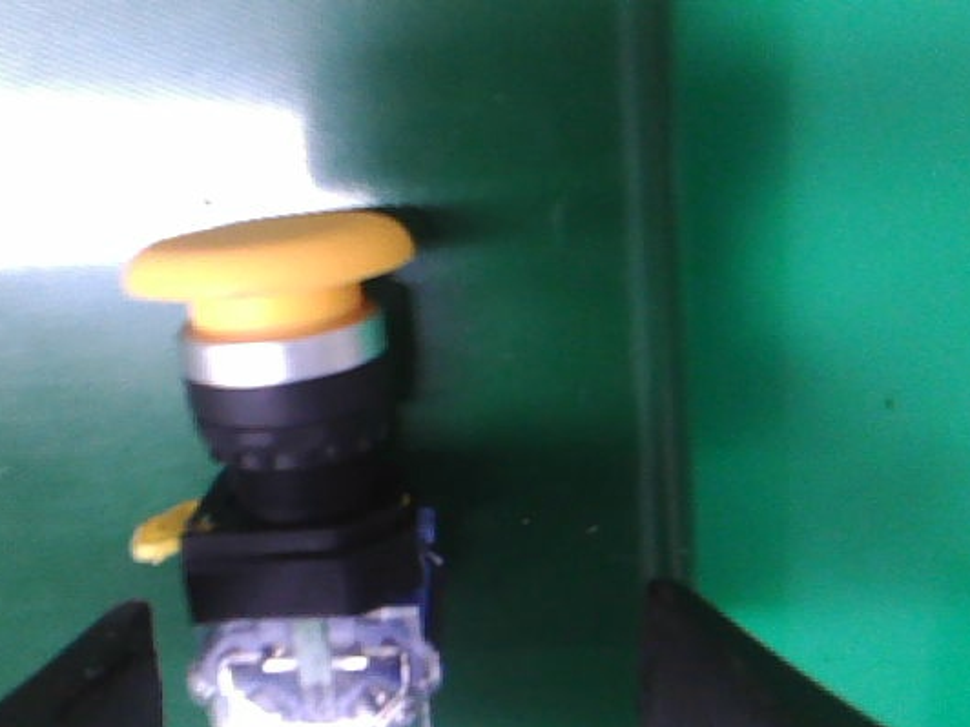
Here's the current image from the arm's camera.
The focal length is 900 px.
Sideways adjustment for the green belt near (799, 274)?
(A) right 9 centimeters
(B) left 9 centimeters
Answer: A
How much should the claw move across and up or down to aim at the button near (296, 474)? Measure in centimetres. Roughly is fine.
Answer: Left 2 centimeters; up 2 centimeters.
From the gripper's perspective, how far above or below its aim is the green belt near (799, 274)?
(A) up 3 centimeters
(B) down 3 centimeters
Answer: A
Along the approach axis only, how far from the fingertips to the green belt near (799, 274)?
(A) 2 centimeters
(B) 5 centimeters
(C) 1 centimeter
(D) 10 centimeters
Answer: D
